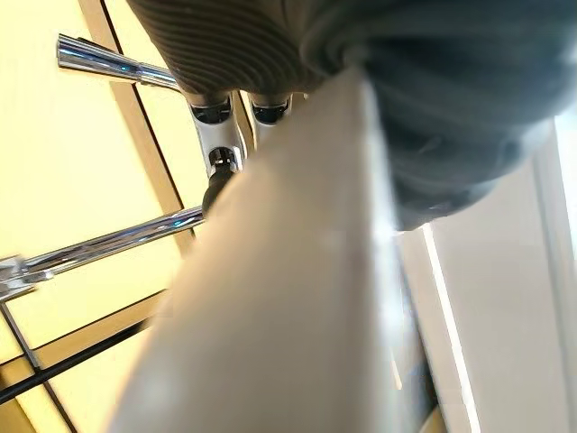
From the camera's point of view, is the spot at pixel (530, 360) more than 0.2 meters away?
Yep.

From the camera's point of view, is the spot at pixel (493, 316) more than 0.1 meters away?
Yep.

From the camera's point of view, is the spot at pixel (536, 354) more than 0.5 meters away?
Nope.

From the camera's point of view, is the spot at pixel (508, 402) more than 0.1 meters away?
Yep.

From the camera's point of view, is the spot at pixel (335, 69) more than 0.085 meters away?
Nope.

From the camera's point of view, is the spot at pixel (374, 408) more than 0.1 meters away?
Nope.

